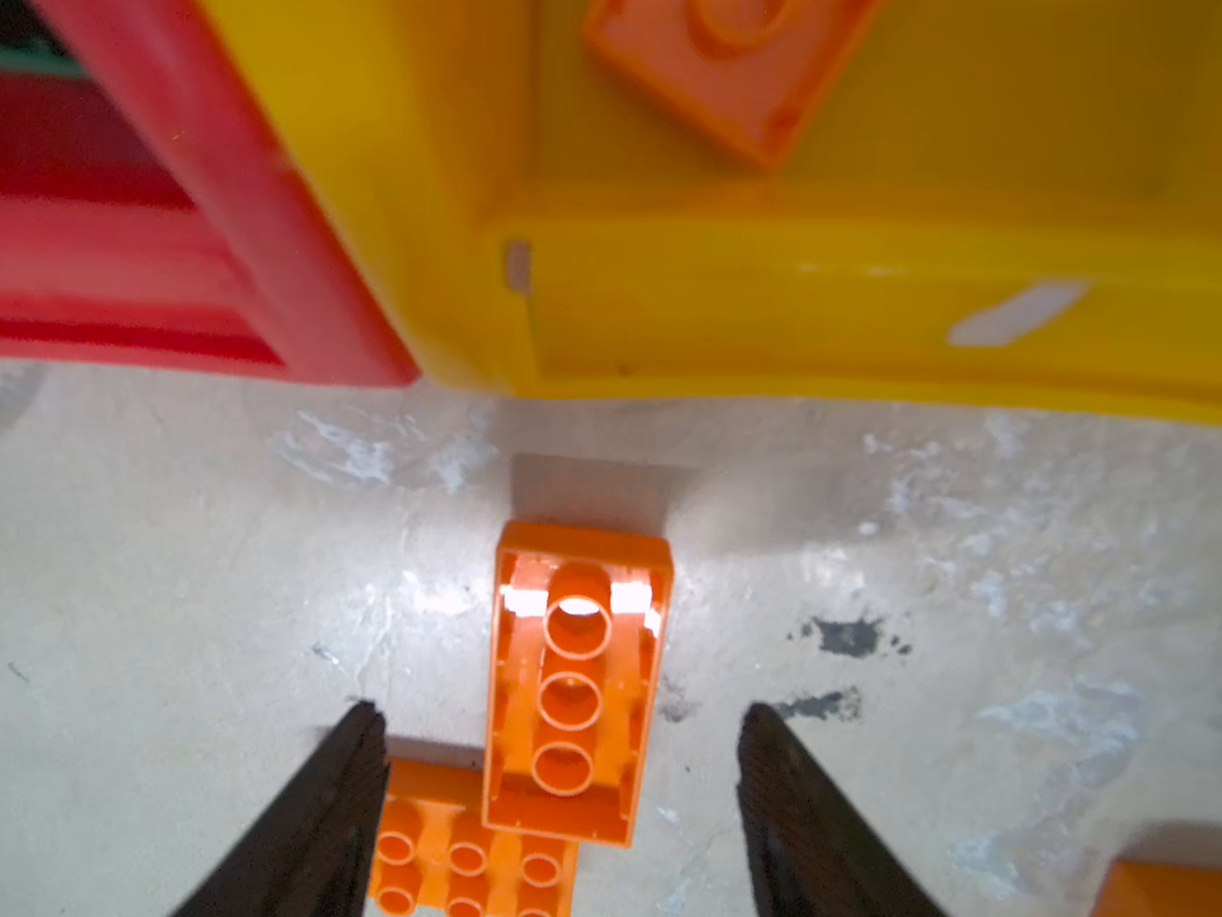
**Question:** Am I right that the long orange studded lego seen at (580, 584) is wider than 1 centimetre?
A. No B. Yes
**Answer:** B

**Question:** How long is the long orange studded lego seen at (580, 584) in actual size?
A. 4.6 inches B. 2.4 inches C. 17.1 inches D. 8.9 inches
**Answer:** B

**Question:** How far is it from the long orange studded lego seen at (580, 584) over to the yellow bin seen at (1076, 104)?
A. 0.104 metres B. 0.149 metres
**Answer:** A

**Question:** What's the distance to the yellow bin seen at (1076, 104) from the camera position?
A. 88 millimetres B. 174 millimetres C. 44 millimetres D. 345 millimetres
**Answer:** A

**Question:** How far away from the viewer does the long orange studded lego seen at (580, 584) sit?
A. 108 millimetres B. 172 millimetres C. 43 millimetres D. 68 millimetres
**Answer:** A

